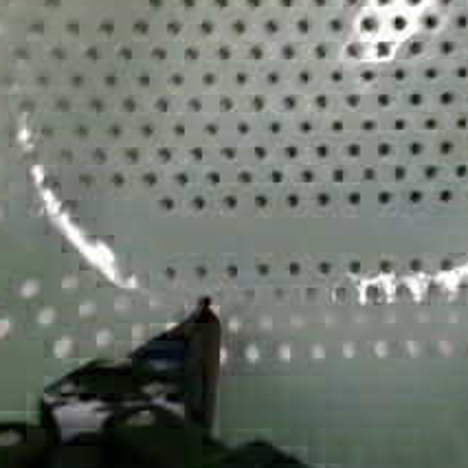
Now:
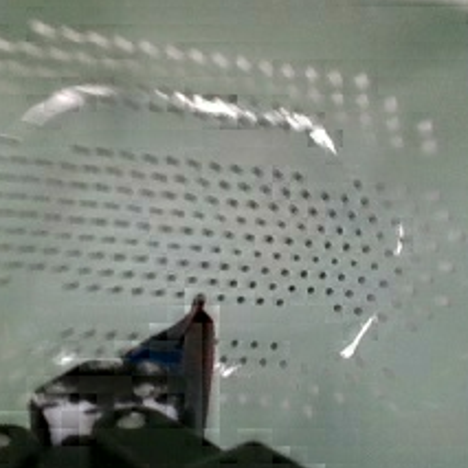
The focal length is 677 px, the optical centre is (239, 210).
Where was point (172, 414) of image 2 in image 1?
on the gripper
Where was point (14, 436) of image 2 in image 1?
on the gripper
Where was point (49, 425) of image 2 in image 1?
on the gripper
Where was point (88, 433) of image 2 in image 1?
on the gripper
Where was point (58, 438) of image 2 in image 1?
on the gripper
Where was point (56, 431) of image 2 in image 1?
on the gripper
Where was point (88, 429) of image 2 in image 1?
on the gripper
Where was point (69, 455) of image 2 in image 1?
on the gripper
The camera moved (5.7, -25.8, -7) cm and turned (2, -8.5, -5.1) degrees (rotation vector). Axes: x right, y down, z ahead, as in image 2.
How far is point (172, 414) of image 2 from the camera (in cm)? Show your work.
Same point in image 1: it moves with the camera, so can't triangulate
Depth by eye ~ 10.8 cm
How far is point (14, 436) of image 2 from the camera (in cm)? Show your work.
Same point in image 1: it moves with the camera, so can't triangulate
Depth by eye ~ 9.7 cm
